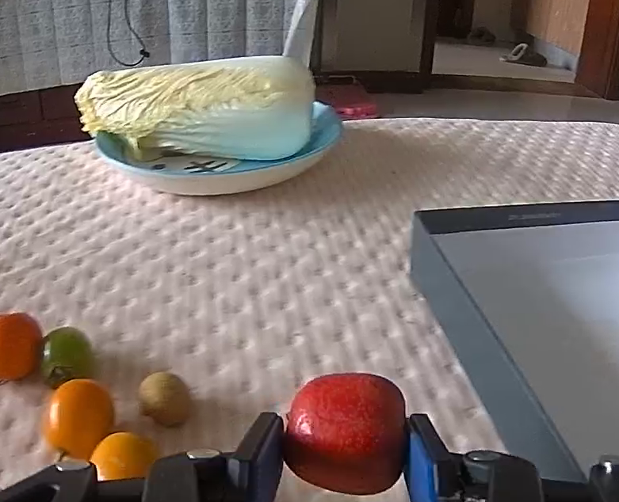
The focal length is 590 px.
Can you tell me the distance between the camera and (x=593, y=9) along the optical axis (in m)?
2.392

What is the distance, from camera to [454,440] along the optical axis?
0.242 m

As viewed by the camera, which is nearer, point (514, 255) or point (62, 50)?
point (514, 255)

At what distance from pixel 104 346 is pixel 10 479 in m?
0.092

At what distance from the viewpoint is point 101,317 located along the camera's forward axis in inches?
12.26

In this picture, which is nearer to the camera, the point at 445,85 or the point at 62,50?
the point at 62,50

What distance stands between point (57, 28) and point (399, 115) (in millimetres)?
1170

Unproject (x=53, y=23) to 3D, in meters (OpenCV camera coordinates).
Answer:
(-0.753, -0.673, 1.531)

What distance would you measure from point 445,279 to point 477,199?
0.562ft

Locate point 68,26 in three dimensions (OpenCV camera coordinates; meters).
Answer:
(-0.707, -0.662, 1.544)

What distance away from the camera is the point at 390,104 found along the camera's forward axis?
2098mm

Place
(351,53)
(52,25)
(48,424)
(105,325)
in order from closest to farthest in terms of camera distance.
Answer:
1. (48,424)
2. (105,325)
3. (52,25)
4. (351,53)

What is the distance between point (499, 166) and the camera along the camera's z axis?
49.4cm

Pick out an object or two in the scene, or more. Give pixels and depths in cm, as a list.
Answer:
- Chinese cabbage (196, 111): 43.6 cm
- red apple (344, 443): 12.9 cm
- grey box (505, 380): 22.6 cm
- blue plate (219, 178): 39.8 cm

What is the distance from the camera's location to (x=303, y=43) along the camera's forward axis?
1692 mm

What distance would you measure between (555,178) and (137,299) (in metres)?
0.360

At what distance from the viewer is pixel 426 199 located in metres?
0.437

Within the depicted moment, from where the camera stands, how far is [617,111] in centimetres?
235.8
